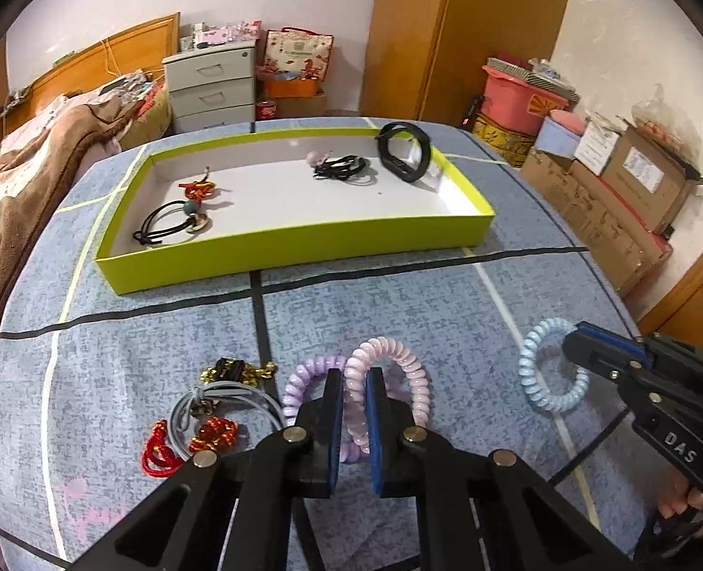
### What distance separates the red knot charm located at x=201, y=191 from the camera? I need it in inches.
8.3

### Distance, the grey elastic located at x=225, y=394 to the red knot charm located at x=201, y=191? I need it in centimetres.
17.4

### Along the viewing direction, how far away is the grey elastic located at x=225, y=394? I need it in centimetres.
11.7

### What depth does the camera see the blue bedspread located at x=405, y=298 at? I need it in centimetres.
17.7

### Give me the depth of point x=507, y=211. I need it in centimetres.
26.3

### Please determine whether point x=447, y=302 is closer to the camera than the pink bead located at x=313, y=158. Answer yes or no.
yes

